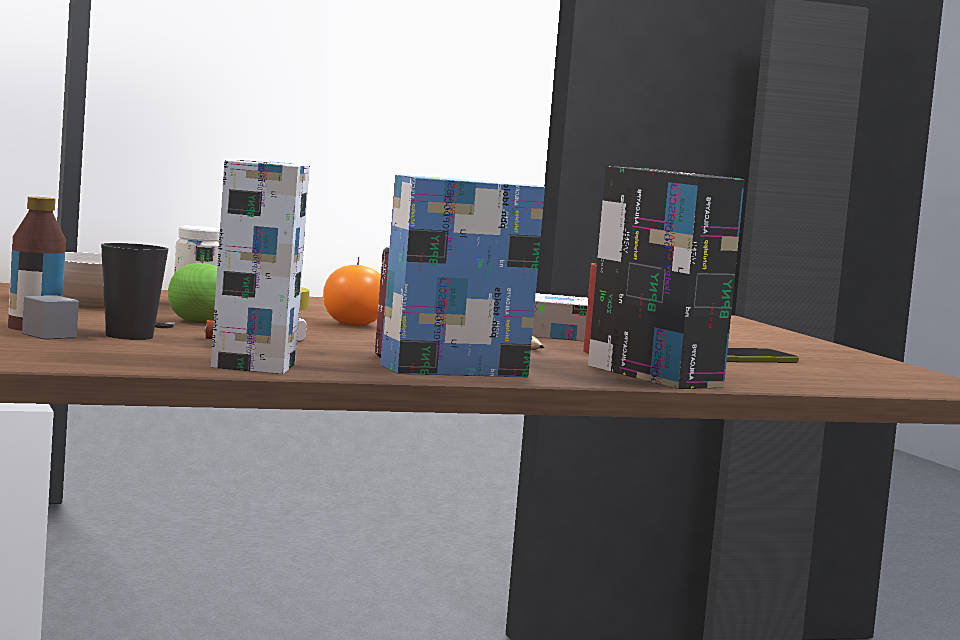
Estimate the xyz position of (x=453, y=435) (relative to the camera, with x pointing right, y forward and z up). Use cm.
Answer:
(-8.9, 597.3, -38.6)

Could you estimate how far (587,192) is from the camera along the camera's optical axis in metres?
3.54

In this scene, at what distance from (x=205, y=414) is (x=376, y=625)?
240.7cm

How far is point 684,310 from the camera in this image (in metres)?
1.92

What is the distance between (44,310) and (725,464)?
1909mm

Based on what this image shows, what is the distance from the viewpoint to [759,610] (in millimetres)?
3583

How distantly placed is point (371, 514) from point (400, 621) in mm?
980

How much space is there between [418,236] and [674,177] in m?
0.29

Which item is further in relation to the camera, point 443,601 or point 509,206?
point 443,601

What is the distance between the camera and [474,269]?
1.88 m

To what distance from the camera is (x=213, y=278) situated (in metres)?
2.12

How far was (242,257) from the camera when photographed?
1.79 metres

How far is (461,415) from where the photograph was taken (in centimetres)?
638.6

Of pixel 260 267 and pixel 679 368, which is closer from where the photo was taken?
pixel 260 267

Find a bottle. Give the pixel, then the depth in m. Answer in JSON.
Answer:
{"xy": [36, 258], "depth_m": 1.945}

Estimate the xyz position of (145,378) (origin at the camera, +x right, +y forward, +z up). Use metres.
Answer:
(-0.321, 1.718, -0.056)

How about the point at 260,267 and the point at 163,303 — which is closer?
the point at 260,267

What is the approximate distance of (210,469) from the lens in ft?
16.76
